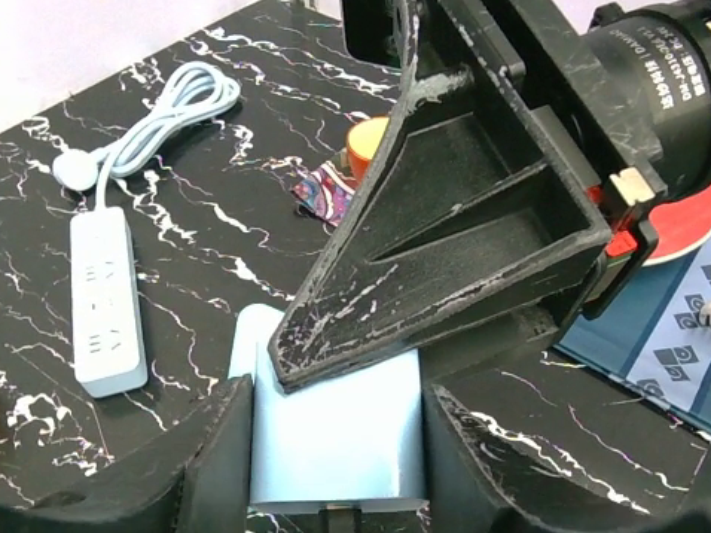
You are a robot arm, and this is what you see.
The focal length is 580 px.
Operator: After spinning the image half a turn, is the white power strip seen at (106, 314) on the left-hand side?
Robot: no
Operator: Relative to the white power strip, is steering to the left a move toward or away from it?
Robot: toward
